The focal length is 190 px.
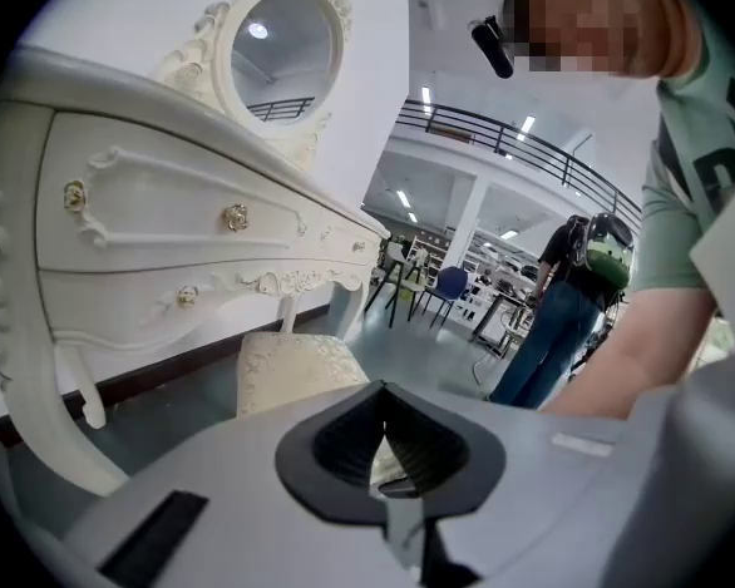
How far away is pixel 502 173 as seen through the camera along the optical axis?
2245 millimetres

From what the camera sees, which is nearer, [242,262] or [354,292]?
[242,262]

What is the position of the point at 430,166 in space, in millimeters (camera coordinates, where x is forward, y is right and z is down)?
(2815, 1084, -2233)

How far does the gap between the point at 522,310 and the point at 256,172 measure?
2651mm

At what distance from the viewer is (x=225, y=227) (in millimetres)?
189

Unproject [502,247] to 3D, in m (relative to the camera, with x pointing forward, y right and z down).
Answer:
(2.760, 2.299, -0.794)

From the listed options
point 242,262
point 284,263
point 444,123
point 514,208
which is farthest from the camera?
point 514,208

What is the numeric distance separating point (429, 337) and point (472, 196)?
7.423 ft

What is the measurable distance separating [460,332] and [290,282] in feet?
8.26

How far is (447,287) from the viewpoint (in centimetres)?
236.8

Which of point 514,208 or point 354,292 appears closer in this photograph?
point 354,292

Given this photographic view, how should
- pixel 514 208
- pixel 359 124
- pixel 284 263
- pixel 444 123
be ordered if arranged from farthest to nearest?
pixel 514 208 > pixel 444 123 > pixel 359 124 > pixel 284 263

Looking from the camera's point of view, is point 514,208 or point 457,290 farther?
point 514,208

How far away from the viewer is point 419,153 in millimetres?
2654

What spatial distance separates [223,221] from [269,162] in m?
0.09

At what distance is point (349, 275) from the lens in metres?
0.61

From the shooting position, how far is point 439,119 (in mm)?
2595

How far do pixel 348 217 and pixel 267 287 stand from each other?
26.6cm

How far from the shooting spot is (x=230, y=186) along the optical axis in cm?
16.9

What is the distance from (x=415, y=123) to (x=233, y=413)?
4.42 m

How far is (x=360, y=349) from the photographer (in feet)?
4.45

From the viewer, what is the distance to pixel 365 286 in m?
0.85

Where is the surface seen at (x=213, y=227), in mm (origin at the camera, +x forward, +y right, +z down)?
(174, -172, -73)
